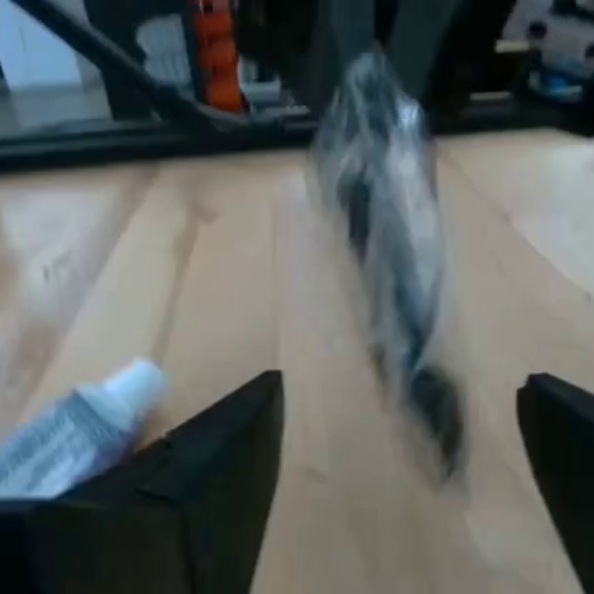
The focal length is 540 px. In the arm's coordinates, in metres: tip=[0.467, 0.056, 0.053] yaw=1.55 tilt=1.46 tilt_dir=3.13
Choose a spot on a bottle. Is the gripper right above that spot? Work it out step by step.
Bottle: at (78, 438)
Spot straight below the gripper: (403, 572)
Offset right in the image ≈ -0.093 m
Offset up in the image ≈ 0.033 m
Image right, in the arm's axes = (cos(yaw), sin(yaw)) = (cos(1.55), sin(1.55)) = (0.021, 1.000)
Image up, in the arm's axes = (-sin(yaw), cos(yaw)) = (-1.000, 0.021)
Move = offset right * image right + offset up * image up = -0.093 * (0.021, 1.000) + 0.033 * (-1.000, 0.021) = (-0.035, -0.092) m
Target = tip + move = (0.467, 0.056) + (-0.035, -0.092) = (0.432, -0.036) m
Length of the move = sqrt((-0.035)^2 + (-0.092)^2) = 0.098 m
Lined up (within 0.02 m)? 0.098 >= 0.02, so no
